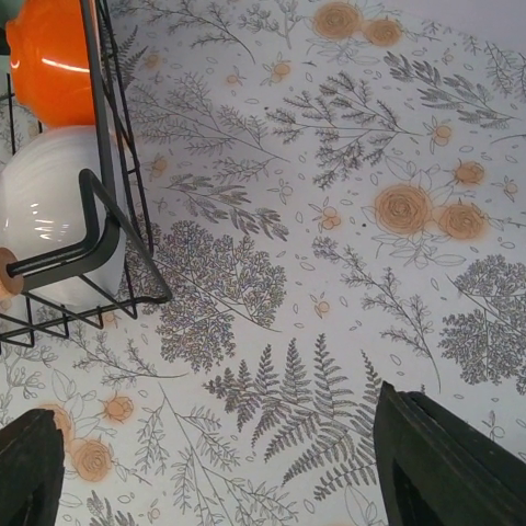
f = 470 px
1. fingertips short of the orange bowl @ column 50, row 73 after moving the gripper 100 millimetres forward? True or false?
True
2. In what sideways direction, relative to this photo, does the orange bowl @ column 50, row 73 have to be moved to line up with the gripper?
Right
